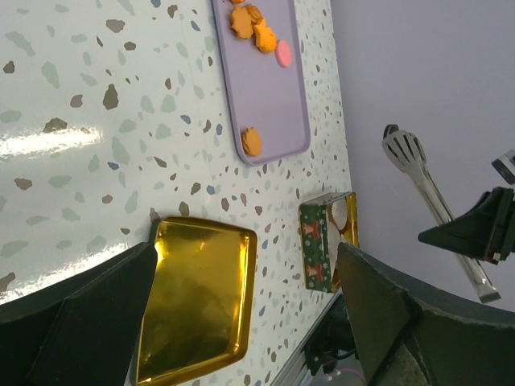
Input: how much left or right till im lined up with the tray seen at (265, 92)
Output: right by 1.6 cm
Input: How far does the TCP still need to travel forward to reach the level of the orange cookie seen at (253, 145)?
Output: 26.7 cm
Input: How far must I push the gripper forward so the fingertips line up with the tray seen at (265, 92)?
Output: 37.5 cm
